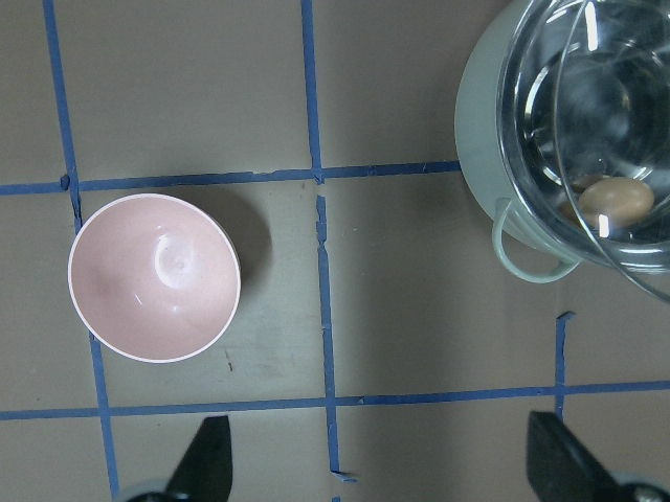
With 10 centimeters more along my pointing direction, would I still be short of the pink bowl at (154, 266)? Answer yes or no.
yes
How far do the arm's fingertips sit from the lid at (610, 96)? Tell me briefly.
About 38.9 centimeters from the lid at (610, 96).
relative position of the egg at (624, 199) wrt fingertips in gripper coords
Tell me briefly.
To get to the egg at (624, 199): 19.8 centimeters right, 7.4 centimeters up and 21.0 centimeters forward.
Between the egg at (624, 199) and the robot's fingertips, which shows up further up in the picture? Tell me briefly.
The egg at (624, 199) is further up in the picture.
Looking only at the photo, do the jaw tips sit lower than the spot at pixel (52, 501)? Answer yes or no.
No.
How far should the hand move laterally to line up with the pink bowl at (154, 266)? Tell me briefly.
Estimate: 19.4 centimeters left.
